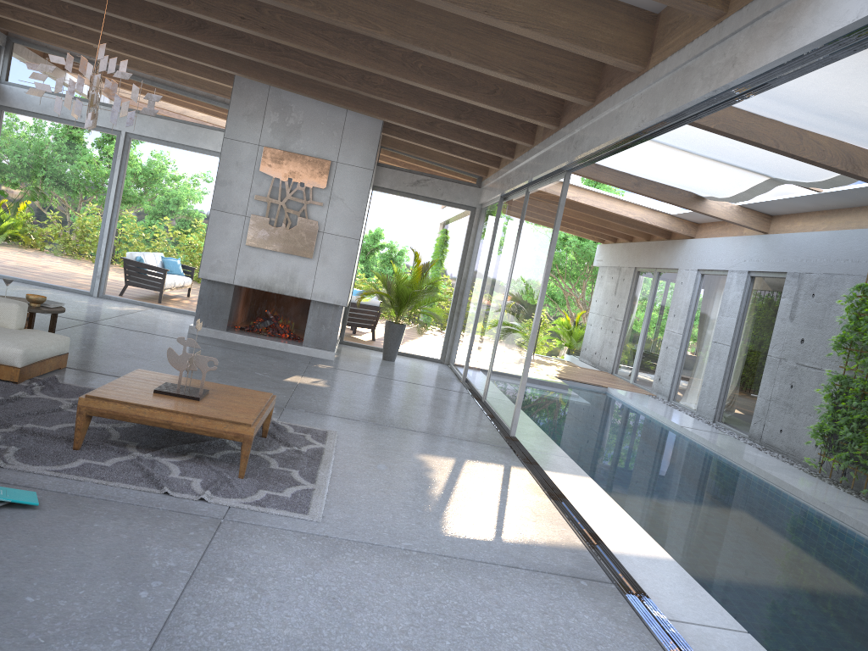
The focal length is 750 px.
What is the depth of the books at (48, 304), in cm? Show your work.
Edges: (28, 302), (64, 305)
Physical size: about 34.0 cm
Size in pixels = sqrt((64 - 28)^2 + (305 - 302)^2) = 36 px
Distance = focal length * physical size / size in pixels = 750 * 34.0 / 36 = 708.3 cm
